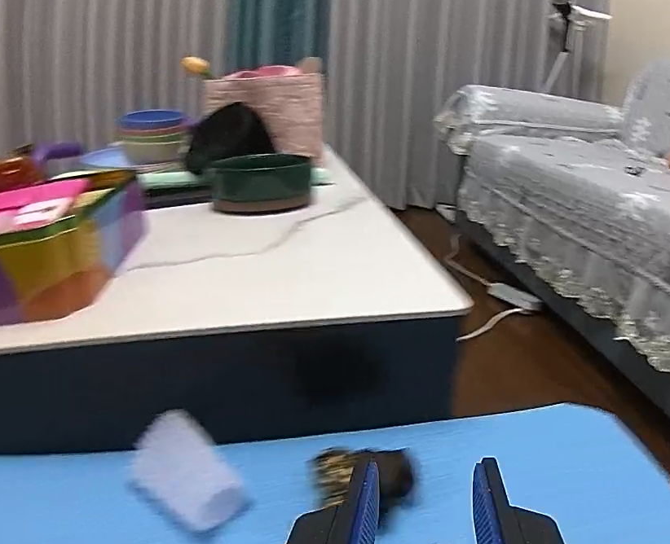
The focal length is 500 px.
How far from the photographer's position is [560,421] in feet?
1.24

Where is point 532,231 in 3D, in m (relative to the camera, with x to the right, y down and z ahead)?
(0.502, -0.113, 1.220)

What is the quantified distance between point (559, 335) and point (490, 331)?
17.6cm

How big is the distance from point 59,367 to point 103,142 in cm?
193.4

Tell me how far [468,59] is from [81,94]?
168.2cm

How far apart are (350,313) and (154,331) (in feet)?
0.45

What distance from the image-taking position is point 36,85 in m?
1.81

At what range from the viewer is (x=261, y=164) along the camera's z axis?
66.8 cm

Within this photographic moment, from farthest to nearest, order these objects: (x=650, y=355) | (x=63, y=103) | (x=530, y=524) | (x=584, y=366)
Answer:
(x=63, y=103) > (x=584, y=366) > (x=650, y=355) > (x=530, y=524)

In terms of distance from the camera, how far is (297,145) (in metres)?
0.85

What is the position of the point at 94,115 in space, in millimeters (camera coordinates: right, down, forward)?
(-1046, -693, 1915)

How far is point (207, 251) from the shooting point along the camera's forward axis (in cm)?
48.3

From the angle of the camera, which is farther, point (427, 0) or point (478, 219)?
point (427, 0)

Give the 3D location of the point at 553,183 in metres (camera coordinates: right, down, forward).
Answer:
(0.513, -0.226, 1.118)

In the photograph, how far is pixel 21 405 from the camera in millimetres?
330

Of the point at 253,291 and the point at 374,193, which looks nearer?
the point at 253,291

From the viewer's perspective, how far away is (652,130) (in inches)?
59.53

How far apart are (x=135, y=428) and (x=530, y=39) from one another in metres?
2.32

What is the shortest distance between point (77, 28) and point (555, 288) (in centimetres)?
208.9

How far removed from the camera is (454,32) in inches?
79.14

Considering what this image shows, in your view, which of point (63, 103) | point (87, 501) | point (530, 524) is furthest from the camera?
point (63, 103)

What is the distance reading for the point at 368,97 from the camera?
2078 millimetres

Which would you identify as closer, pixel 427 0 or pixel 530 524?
pixel 530 524
